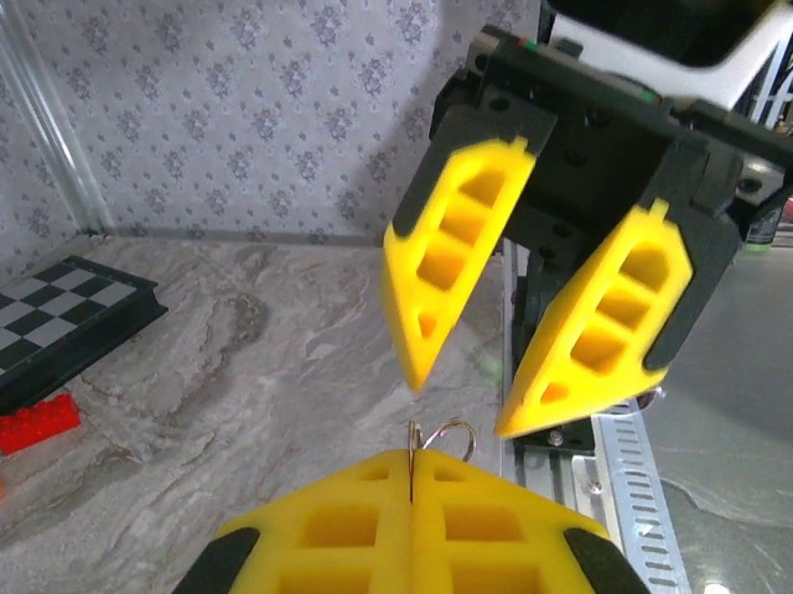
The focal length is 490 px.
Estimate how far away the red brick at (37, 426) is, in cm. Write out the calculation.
True size ≈ 3.4 cm
Edges: (30, 407), (43, 440)
Size in pixels = √((43 − 30)² + (440 − 407)²) = 35 px
Distance from the camera = focal length × true size ÷ size in pixels = 490 × 3.4 ÷ 35 = 47.6 cm
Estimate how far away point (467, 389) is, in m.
0.50
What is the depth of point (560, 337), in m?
0.11
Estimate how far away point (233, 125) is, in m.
0.75
